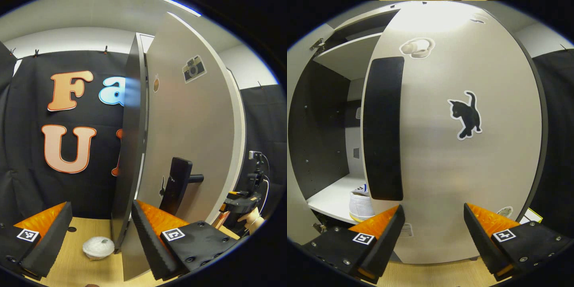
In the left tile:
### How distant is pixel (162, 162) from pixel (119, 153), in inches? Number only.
20.2

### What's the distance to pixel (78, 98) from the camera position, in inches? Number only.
25.2

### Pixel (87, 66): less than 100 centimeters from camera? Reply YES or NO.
YES

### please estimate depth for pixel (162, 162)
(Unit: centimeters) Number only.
25.5

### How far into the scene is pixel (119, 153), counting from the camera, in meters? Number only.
0.733

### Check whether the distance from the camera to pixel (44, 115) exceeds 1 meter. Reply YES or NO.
NO

